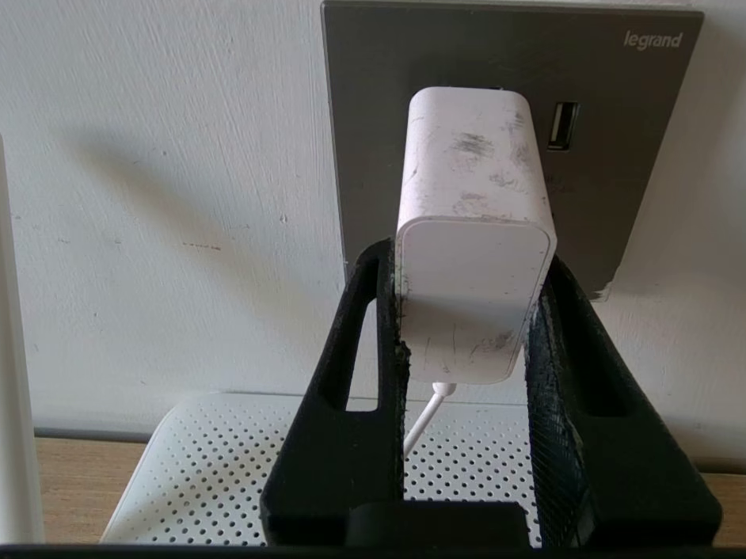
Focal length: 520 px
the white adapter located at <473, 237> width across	3 centimetres
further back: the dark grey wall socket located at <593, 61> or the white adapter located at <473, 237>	the dark grey wall socket
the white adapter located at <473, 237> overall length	7 centimetres
